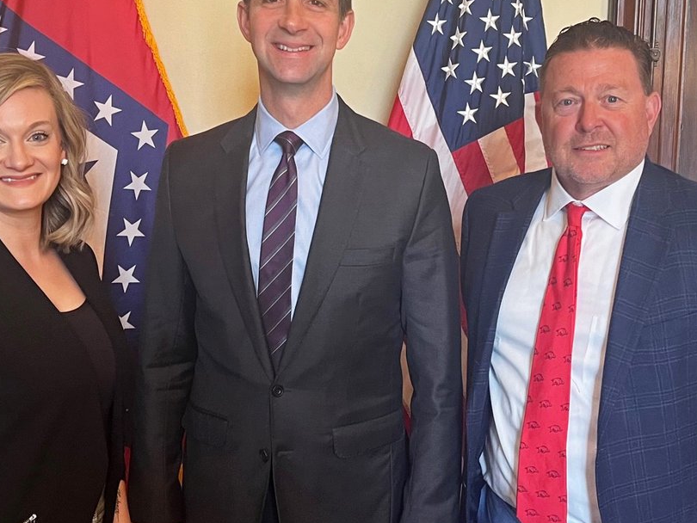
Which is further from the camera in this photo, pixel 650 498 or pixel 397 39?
pixel 397 39

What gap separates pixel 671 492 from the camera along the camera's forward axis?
1478 millimetres

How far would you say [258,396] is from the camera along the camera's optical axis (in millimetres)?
1581

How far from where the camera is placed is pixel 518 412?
1591 millimetres

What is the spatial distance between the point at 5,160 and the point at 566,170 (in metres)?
1.07

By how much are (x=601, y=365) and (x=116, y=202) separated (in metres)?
1.42

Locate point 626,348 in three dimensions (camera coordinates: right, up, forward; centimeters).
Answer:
(50, -16, 145)

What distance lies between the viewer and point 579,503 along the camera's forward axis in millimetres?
1524

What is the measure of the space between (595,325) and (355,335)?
46cm

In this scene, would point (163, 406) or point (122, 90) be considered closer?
point (163, 406)

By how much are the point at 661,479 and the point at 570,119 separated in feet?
2.31

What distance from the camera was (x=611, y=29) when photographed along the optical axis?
1.62 metres

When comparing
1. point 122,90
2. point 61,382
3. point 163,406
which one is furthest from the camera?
point 122,90

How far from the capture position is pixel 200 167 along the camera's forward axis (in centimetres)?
170

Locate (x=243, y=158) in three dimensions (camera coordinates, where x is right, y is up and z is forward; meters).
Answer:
(-0.22, 0.22, 1.68)

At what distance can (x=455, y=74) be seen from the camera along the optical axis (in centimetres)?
231

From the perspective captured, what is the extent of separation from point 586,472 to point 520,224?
52 cm

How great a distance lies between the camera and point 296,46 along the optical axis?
62.6 inches

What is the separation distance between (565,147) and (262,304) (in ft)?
2.20

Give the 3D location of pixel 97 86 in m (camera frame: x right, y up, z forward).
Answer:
(-0.72, 0.50, 2.27)

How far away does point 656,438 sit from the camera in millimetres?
1463

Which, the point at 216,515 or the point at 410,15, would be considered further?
the point at 410,15

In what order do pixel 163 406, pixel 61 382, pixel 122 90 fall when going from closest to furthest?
pixel 61 382 < pixel 163 406 < pixel 122 90
